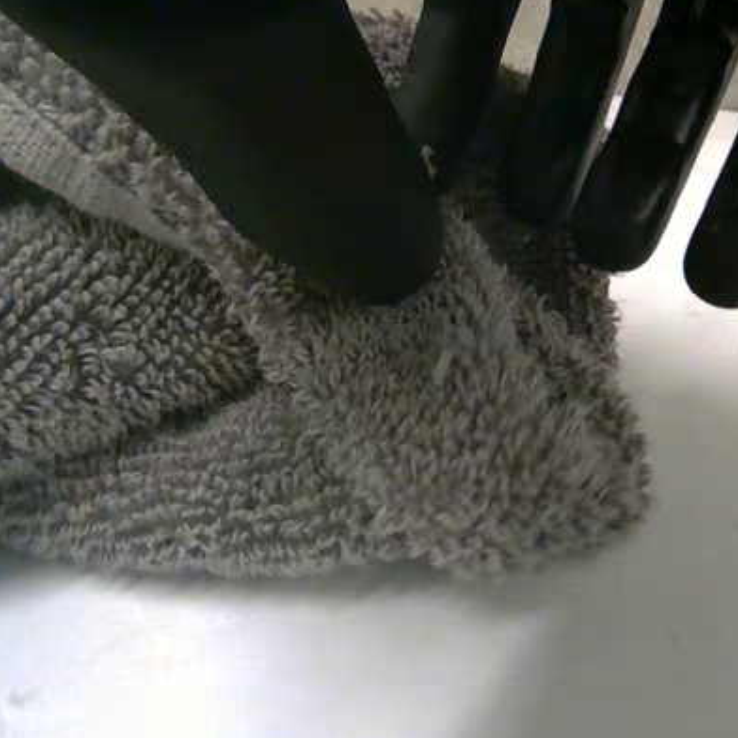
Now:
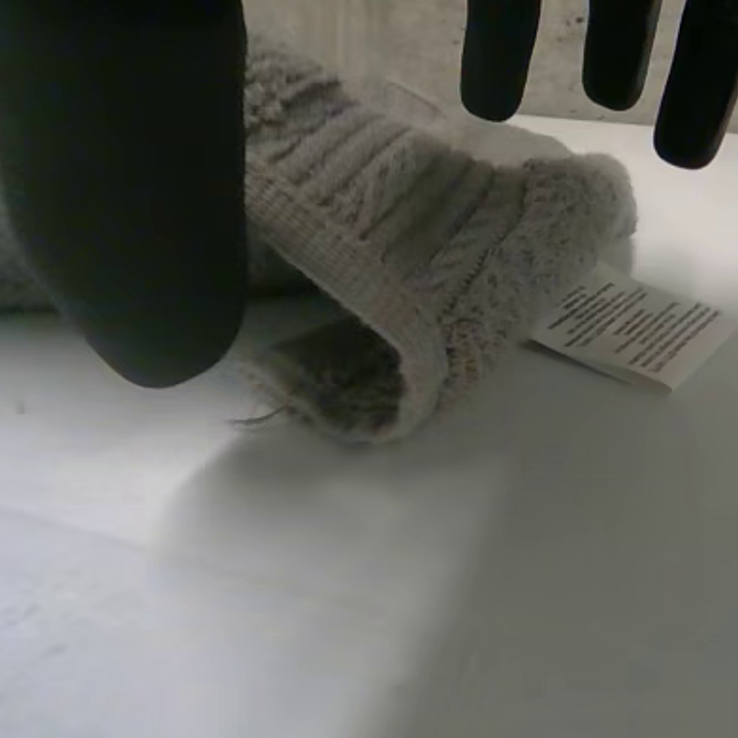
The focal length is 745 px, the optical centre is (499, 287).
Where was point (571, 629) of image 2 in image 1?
out of view
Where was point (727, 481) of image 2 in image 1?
out of view
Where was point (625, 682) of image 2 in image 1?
out of view
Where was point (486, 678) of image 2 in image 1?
out of view
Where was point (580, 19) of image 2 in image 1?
out of view
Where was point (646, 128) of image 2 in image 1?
out of view
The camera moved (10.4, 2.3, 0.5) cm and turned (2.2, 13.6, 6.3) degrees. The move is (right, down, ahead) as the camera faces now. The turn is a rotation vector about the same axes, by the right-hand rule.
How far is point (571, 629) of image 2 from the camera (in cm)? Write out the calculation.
Same point in image 1: out of view, so can't triangulate
Estimated depth ≈ 19.1 cm
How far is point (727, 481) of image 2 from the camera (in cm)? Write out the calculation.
Same point in image 1: out of view, so can't triangulate
Estimated depth ≈ 23.9 cm
